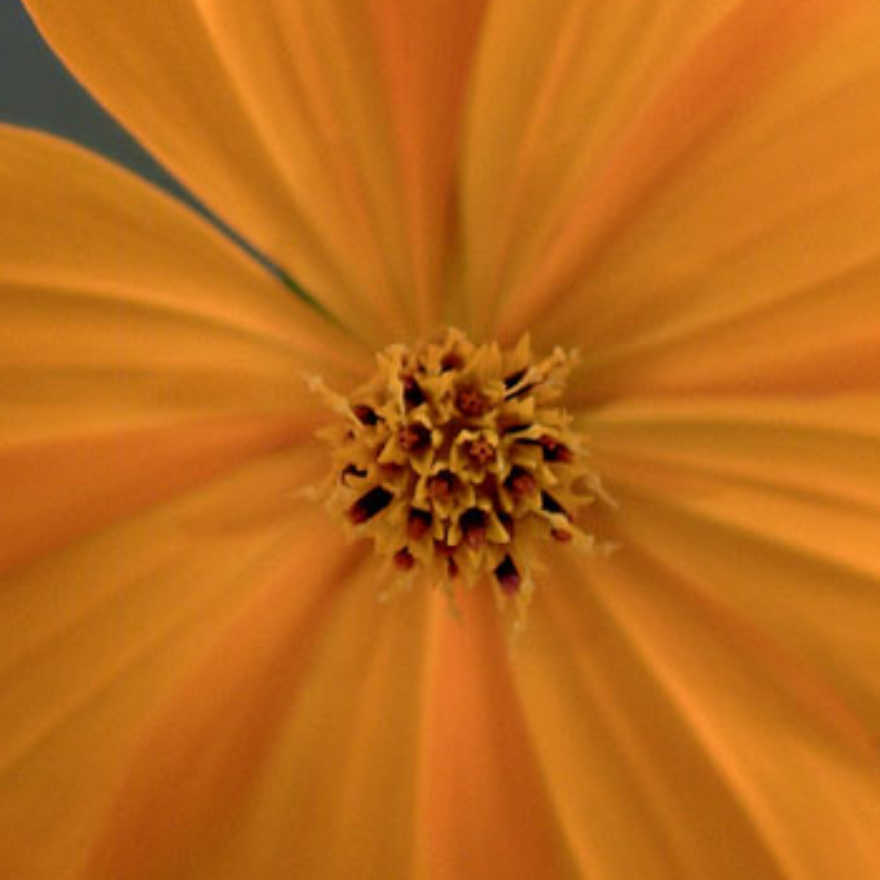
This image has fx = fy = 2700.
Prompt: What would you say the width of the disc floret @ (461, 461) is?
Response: 0.4 inches.

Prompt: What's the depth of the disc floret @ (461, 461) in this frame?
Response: 3.5 inches.

